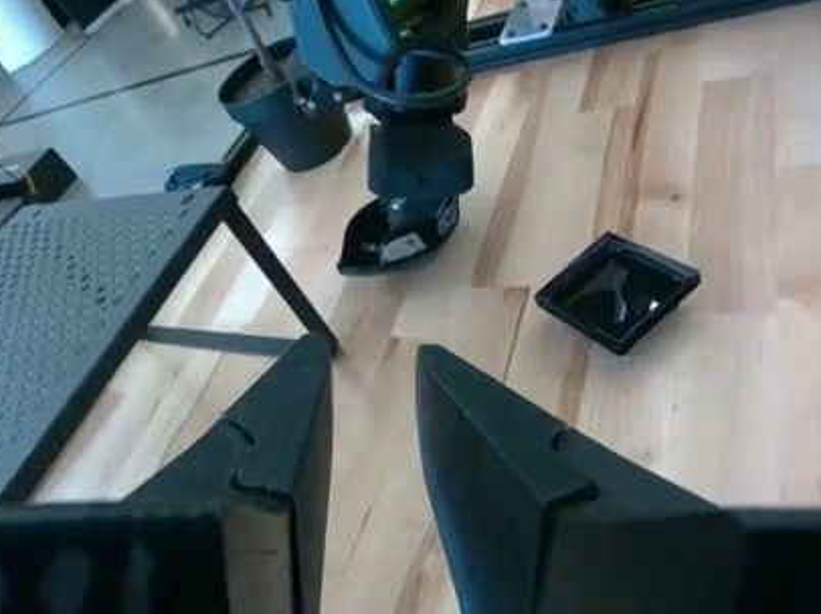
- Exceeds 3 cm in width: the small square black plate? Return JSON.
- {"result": true}
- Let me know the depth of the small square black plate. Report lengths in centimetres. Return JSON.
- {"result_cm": 36.8}
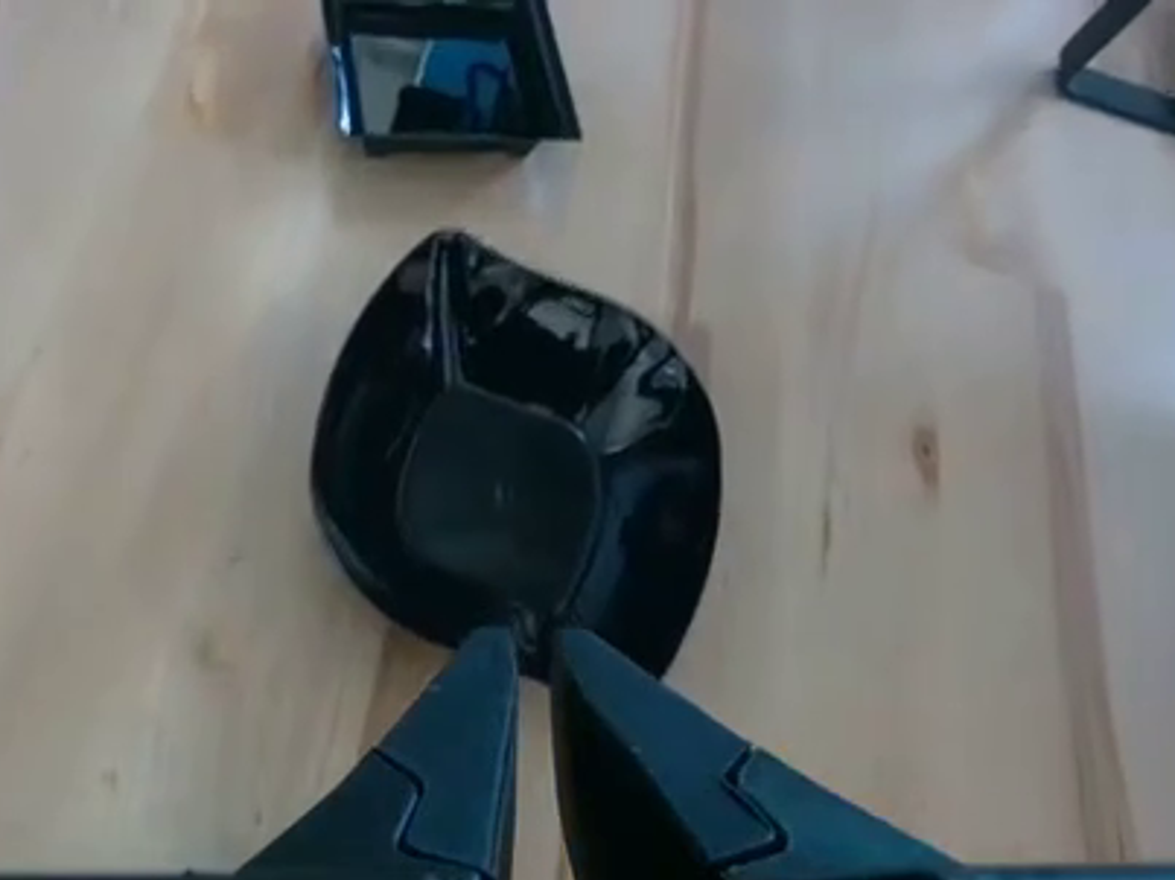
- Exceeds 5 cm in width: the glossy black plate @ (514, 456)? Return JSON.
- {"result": true}
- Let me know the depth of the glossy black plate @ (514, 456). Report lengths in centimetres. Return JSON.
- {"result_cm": 21.0}
